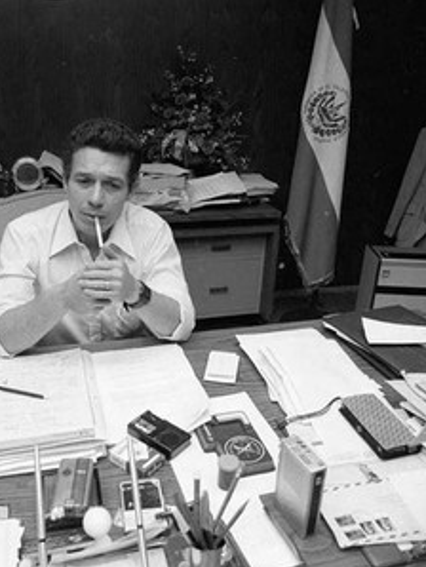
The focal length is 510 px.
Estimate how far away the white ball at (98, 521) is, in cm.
69.0
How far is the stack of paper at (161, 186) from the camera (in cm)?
252.3
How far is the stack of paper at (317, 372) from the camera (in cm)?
112.6
